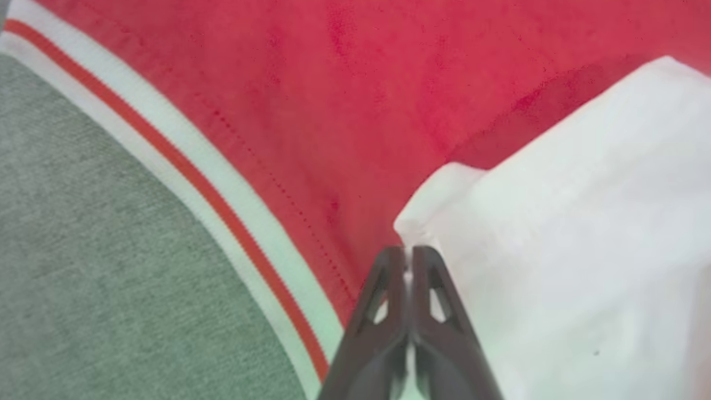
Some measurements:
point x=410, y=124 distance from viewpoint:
5.3 in.
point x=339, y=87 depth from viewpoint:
5.3 in.
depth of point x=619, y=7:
5.2 in.
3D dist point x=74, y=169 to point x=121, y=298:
1.6 in.
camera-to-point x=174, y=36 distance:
5.2 in.
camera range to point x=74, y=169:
5.8 in.
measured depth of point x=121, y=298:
5.7 in.
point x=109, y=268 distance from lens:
5.7 in.
